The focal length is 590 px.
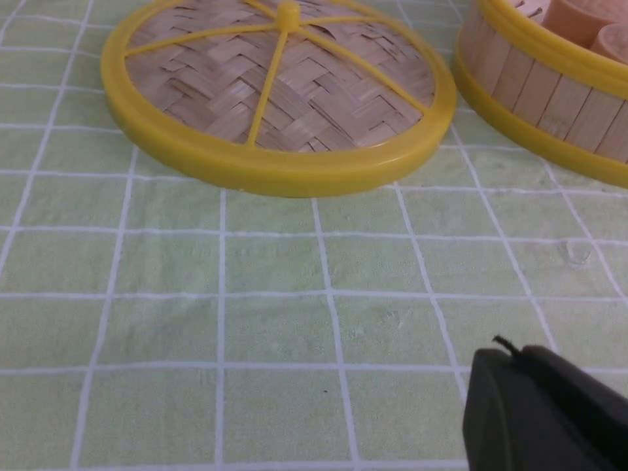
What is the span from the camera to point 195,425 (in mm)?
216

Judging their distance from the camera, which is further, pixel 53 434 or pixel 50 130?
pixel 50 130

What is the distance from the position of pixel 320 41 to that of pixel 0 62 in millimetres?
198

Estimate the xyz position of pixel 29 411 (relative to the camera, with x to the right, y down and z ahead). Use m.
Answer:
(-0.103, 0.064, 0.209)

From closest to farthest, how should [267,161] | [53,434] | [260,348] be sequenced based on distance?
[53,434], [260,348], [267,161]

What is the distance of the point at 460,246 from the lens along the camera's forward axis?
308mm

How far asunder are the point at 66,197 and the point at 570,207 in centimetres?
27.3

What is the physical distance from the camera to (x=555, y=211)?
1.114 ft

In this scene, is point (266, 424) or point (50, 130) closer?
point (266, 424)

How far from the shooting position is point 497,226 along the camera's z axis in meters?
0.323

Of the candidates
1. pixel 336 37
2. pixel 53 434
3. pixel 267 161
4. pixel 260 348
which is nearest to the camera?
pixel 53 434

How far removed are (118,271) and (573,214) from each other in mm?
247

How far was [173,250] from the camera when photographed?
27.4 cm

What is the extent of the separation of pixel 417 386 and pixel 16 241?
0.619ft

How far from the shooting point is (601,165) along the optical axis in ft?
1.183

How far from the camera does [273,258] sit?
0.922ft

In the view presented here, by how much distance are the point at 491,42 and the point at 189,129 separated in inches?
7.75

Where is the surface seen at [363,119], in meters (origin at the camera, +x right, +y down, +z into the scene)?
(0.028, -0.066, 0.337)

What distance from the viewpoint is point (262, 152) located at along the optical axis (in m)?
0.308

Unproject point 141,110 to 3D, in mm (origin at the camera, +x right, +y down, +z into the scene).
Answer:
(-94, -68, 317)

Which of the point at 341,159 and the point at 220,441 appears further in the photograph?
the point at 341,159

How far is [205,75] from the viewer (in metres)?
0.332

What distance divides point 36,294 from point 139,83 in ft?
0.467
